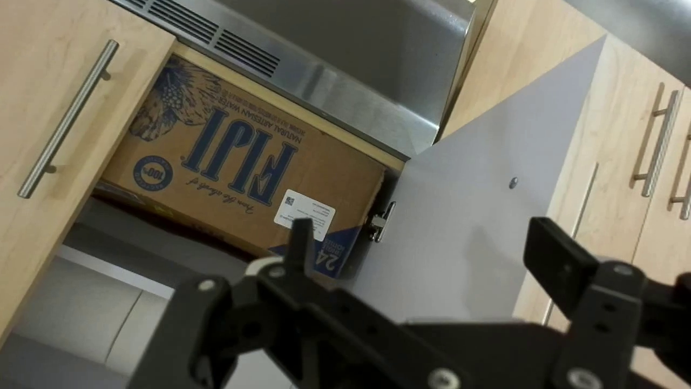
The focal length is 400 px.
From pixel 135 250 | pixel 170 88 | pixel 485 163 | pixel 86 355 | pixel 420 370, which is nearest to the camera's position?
pixel 420 370

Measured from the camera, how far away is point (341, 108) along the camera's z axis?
57.9 centimetres

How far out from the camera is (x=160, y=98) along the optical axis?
0.529 metres

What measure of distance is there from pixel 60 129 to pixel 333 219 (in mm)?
364

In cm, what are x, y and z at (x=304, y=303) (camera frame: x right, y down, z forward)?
(-1.0, 2.6, 9.4)

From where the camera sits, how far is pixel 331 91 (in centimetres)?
57.4

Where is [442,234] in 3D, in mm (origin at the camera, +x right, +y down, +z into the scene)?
(82, 34, 346)

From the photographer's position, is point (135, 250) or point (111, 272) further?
point (135, 250)

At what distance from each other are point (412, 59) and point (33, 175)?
0.470 meters

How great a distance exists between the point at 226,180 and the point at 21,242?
9.51 inches

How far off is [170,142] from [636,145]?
2.351 ft

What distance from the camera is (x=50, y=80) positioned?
0.475 meters

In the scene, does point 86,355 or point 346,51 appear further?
point 86,355

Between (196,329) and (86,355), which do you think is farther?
(86,355)

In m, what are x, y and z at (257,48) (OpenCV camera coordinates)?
(-0.125, -0.202, 0.544)

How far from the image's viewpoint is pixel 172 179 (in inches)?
21.21

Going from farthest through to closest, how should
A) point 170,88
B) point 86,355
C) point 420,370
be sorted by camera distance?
point 86,355, point 170,88, point 420,370

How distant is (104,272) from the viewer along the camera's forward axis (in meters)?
0.546

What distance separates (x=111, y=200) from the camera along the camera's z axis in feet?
1.991

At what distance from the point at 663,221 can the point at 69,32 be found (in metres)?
0.899

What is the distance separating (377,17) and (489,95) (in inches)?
10.41

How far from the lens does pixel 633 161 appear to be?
64.2 cm

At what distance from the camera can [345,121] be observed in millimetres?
583
